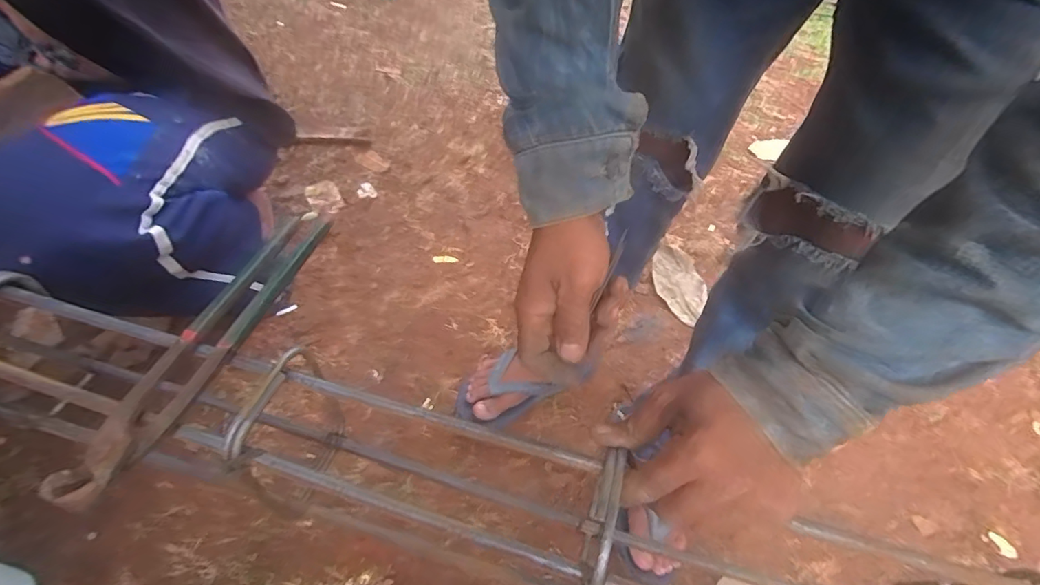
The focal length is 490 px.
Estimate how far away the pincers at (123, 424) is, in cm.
32.9
